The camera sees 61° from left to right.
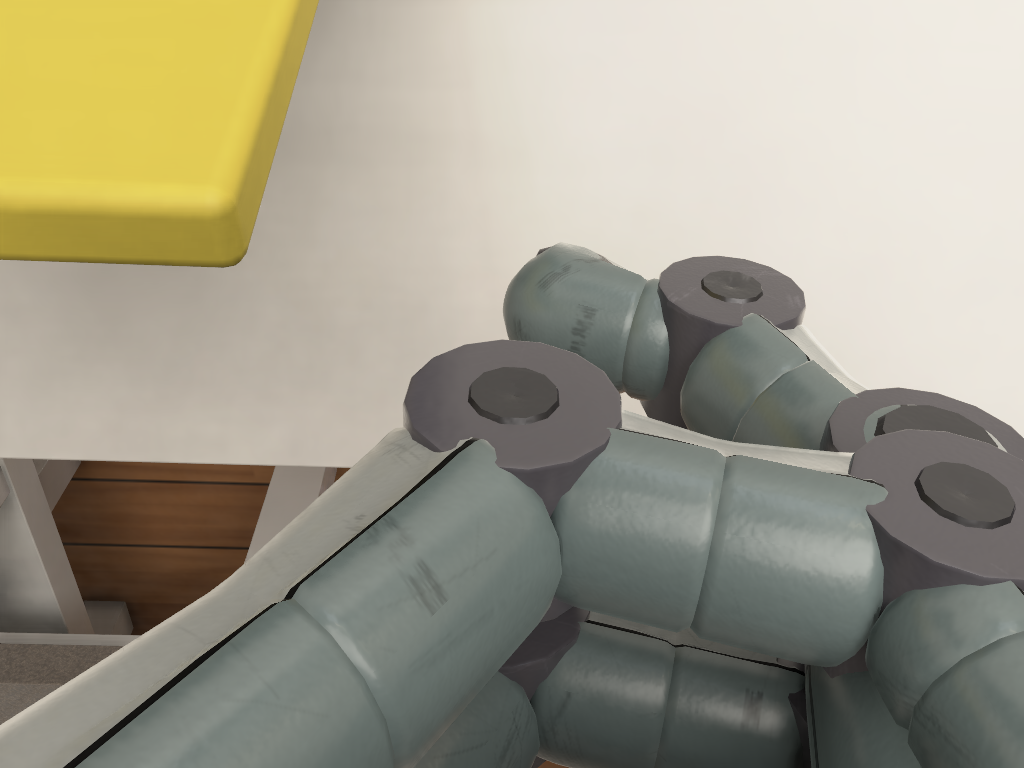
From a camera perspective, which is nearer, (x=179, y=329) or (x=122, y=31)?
(x=122, y=31)

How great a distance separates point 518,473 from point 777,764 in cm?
3.6

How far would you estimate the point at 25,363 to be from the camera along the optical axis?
0.293 m

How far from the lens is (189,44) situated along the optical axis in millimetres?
78

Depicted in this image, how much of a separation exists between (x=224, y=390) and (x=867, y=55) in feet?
0.736

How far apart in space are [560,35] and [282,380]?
144 mm

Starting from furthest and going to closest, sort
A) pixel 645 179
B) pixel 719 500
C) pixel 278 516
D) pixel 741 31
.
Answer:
pixel 278 516, pixel 645 179, pixel 741 31, pixel 719 500

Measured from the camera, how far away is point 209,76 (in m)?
0.075

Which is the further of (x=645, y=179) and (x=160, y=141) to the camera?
(x=645, y=179)

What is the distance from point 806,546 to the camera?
0.062 metres

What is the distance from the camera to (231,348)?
11.44 inches

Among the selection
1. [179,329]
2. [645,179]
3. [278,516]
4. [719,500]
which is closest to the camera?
[719,500]

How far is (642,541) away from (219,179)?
0.138 ft

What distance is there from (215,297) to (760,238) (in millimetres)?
172

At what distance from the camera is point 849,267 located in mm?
275

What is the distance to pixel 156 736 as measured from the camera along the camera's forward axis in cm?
4.4

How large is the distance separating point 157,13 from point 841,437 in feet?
0.249

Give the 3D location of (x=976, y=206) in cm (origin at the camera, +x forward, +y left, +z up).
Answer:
(26.3, -14.0, 5.3)

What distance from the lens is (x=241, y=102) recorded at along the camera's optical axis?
7.3cm

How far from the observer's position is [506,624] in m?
0.060

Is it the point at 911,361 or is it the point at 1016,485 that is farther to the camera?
the point at 911,361

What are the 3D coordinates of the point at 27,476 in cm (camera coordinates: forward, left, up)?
(100.8, 55.8, -10.6)

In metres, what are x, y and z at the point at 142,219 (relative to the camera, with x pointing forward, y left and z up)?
(0.066, 0.028, 0.012)
